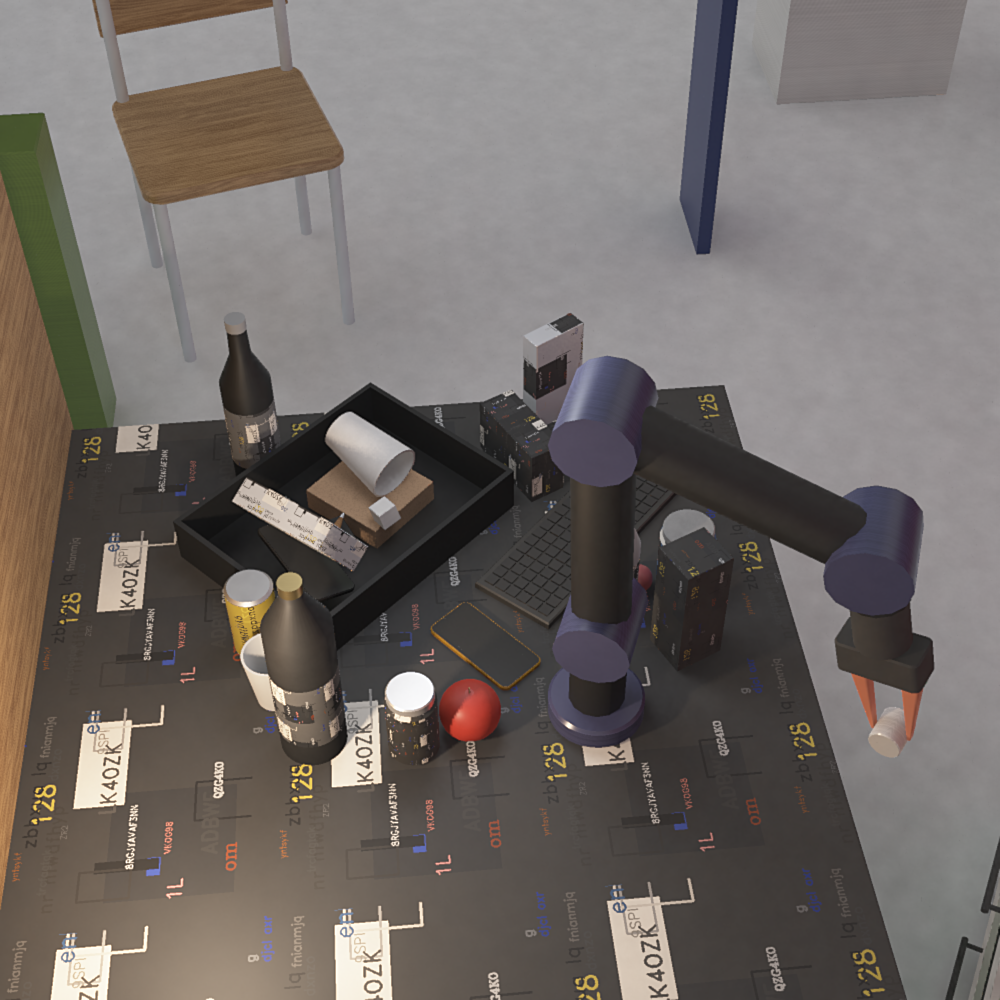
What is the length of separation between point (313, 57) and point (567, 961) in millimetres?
3295

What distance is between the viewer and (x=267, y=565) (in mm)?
2221

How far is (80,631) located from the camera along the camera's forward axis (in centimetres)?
214.1

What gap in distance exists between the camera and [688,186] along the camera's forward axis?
3801 millimetres

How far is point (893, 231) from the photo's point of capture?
3833mm

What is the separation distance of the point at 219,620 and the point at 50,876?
435 millimetres

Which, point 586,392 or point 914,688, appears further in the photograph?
point 914,688

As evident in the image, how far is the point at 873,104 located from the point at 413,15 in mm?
1404

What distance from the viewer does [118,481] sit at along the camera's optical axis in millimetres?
2348

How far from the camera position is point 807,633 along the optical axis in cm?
292.9

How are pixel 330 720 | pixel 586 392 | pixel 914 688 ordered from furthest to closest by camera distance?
1. pixel 330 720
2. pixel 914 688
3. pixel 586 392

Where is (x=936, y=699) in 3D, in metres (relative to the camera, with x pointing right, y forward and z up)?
(0.807, 2.817, -0.369)

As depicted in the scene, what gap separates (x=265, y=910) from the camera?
1835mm

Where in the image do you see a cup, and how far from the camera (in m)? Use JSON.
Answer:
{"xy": [370, 453], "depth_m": 2.211}

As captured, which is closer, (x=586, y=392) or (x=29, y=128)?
(x=586, y=392)

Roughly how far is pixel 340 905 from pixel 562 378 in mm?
917

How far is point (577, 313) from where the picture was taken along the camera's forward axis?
3615 mm

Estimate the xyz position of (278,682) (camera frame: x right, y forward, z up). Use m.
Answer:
(-0.271, 1.868, -0.224)
